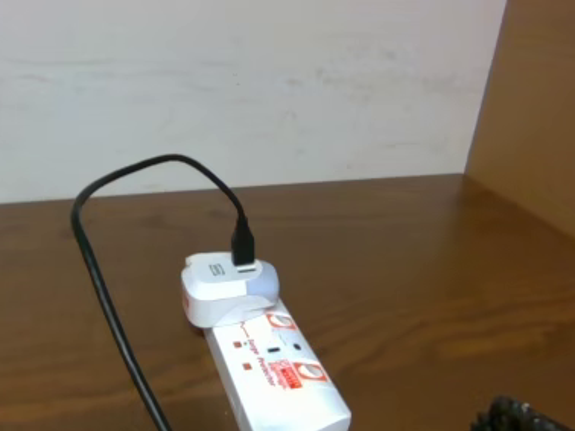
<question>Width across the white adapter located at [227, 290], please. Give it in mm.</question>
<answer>68</answer>
